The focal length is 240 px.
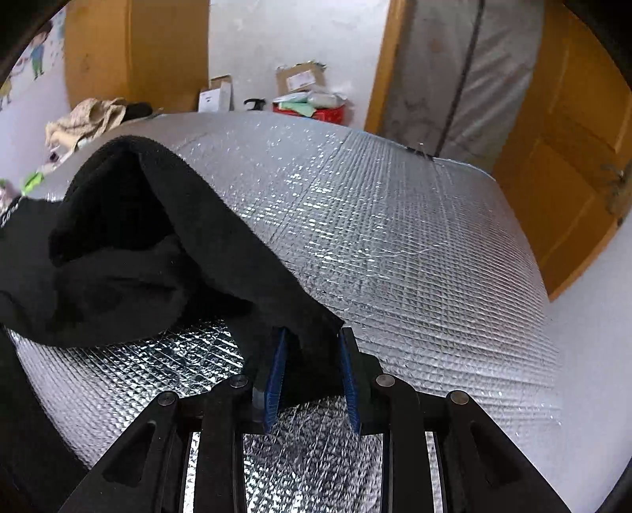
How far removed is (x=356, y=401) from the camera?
0.233ft

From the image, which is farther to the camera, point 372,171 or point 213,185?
point 372,171

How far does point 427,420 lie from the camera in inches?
2.48

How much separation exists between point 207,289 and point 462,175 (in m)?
0.385

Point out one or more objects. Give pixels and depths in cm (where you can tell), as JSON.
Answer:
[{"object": "mat", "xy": [395, 236], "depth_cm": 20.2}, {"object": "sleeve", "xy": [221, 252]}]

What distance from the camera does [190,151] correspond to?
27.3cm

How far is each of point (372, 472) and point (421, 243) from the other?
18.0 centimetres

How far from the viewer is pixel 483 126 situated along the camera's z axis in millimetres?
986

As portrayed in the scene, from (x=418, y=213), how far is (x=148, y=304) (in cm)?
24.7

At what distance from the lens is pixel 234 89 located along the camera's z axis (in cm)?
105.0

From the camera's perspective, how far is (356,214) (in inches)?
8.41

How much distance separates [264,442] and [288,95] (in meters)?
1.170

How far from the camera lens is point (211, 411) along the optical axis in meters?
0.061

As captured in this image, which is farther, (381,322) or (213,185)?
(213,185)

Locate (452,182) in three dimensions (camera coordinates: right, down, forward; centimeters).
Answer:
(19.4, -12.7, 29.0)

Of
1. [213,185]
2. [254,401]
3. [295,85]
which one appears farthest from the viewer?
[295,85]

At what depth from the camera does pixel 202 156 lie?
0.865ft

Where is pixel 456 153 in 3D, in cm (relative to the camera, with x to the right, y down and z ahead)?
(87.4, -73.4, 119.3)
